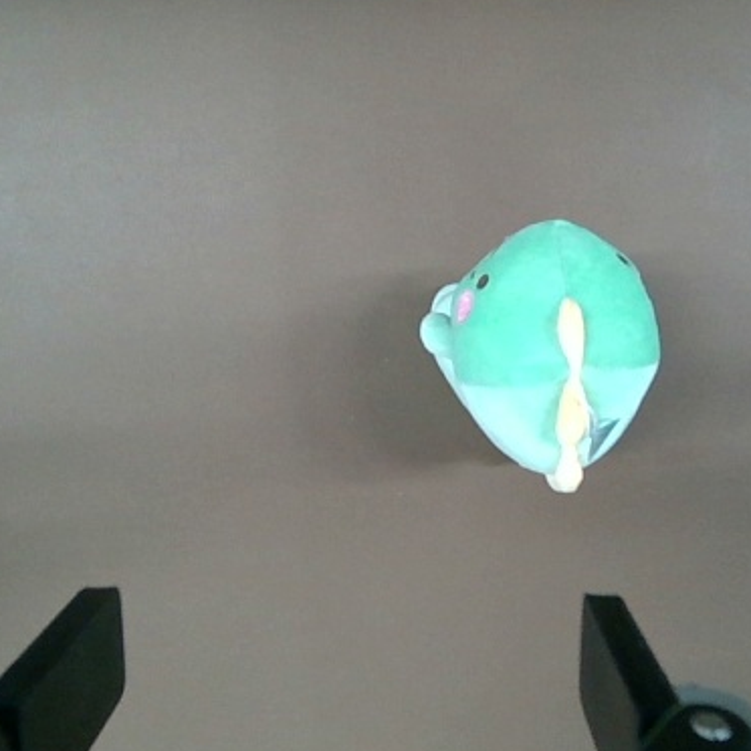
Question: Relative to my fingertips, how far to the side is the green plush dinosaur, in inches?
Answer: Right by 3.1 inches.

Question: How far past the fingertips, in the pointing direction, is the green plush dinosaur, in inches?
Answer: 7.9 inches.

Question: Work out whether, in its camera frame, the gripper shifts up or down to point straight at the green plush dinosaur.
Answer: Up.

